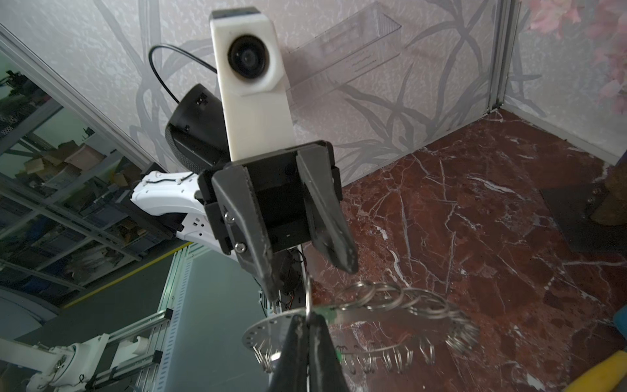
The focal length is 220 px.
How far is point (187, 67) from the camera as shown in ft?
1.759

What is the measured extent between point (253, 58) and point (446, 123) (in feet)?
2.644

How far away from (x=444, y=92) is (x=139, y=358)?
121.2 cm

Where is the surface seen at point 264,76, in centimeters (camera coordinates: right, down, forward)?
(-2.6, -7.0, 13.7)

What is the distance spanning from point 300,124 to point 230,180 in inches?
22.88

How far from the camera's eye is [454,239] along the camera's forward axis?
0.505 m

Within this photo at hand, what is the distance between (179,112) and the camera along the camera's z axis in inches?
8.11

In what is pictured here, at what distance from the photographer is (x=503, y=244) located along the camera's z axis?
457mm

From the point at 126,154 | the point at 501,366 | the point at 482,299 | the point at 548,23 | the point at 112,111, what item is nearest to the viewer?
the point at 548,23

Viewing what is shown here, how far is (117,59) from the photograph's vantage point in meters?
0.501

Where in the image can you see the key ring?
(271, 334)

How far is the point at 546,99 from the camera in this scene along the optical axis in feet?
1.852

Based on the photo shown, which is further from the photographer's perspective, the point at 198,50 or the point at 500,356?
the point at 198,50

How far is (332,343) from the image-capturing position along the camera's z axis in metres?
0.075

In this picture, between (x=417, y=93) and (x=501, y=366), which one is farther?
(x=417, y=93)

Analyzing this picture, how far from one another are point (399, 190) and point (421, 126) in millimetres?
248

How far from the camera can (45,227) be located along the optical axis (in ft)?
7.429

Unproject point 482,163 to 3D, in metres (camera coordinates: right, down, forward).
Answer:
(0.467, -0.083, 0.582)
